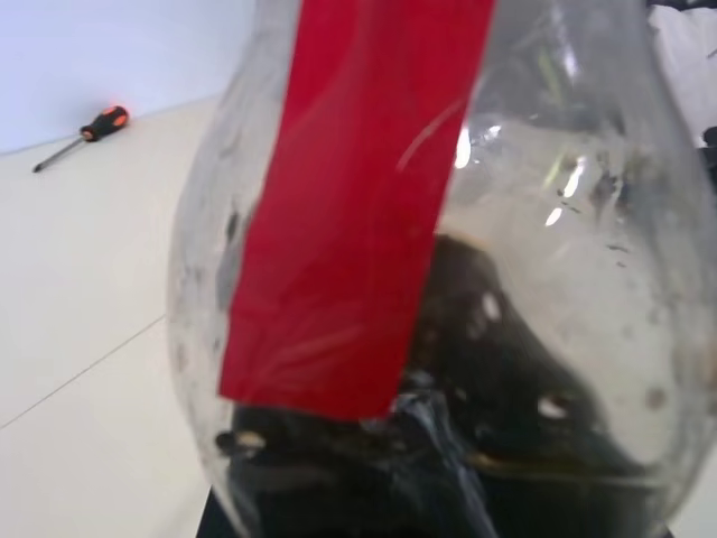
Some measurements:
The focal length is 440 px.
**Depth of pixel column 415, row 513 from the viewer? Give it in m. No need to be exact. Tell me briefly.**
The range from the camera to pixel column 415, row 513 is 0.06 m.

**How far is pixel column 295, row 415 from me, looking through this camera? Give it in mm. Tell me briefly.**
Relative to the camera, pixel column 295, row 415 sits at a depth of 71 mm.

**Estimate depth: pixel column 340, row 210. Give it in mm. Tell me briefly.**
Pixel column 340, row 210 lies at roughly 122 mm from the camera.

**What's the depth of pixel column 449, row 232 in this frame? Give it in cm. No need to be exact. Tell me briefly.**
Along the camera's viewing axis, pixel column 449, row 232 is 13 cm out.

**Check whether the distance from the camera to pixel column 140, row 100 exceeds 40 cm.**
yep

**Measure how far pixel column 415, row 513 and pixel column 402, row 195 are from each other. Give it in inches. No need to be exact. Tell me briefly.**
Pixel column 415, row 513 and pixel column 402, row 195 are 3 in apart.

